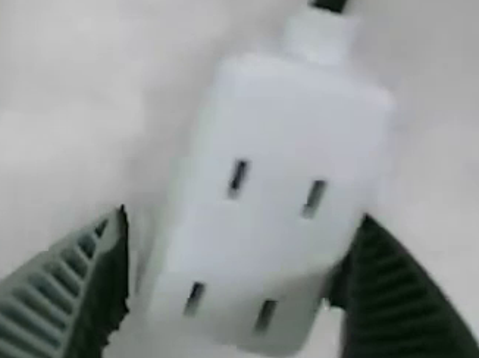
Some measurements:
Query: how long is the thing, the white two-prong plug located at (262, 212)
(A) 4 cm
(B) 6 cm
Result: B
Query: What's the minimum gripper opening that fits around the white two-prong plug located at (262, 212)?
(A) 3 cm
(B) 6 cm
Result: A
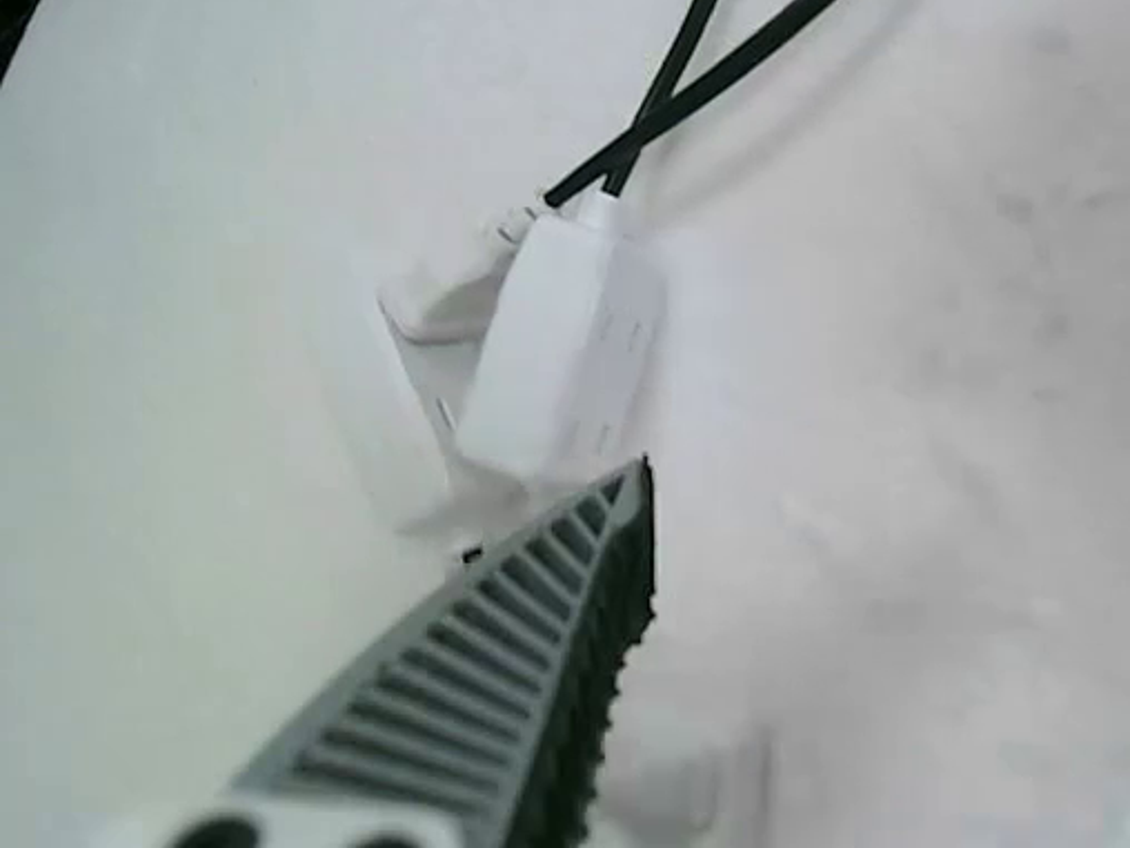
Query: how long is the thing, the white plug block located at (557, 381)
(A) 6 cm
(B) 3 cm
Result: A
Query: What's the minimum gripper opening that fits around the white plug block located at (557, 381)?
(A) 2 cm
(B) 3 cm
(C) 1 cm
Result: B
